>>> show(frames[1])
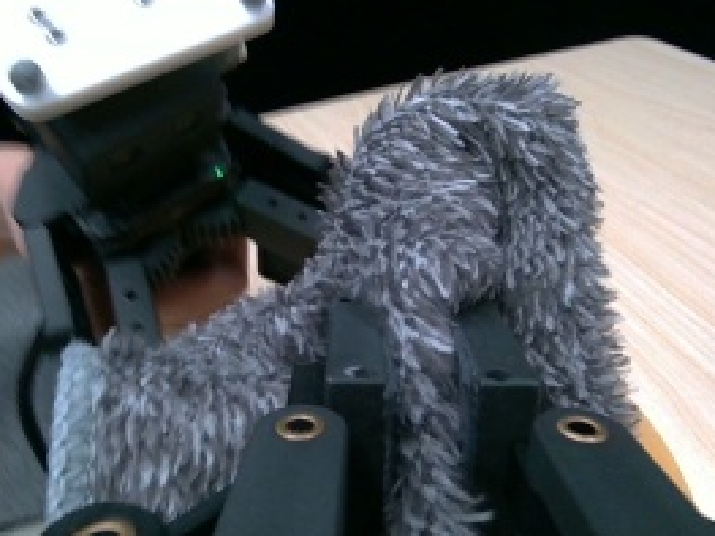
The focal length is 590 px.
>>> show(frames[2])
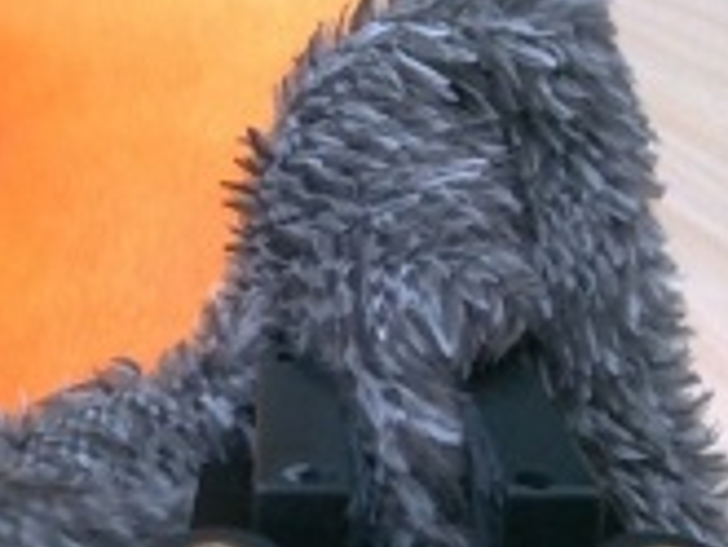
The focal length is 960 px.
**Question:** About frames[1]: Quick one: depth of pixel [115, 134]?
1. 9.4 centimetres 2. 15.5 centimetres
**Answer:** 2

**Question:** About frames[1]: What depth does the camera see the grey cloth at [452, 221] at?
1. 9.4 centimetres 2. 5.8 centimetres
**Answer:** 1

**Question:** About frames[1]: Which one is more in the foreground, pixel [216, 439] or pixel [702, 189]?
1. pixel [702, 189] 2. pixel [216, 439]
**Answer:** 2

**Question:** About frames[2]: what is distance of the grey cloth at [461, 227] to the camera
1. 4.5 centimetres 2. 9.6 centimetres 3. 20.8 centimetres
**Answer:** 2

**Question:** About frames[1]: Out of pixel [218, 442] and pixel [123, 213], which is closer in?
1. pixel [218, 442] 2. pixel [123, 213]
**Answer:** 1

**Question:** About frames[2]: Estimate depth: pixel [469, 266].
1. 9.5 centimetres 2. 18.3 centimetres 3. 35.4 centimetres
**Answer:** 1

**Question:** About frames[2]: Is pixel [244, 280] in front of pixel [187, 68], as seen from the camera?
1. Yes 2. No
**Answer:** 1

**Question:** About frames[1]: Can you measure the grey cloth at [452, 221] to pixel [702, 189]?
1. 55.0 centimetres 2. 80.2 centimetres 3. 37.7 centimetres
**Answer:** 3

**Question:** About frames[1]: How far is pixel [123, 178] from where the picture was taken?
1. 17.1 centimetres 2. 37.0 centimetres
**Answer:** 1

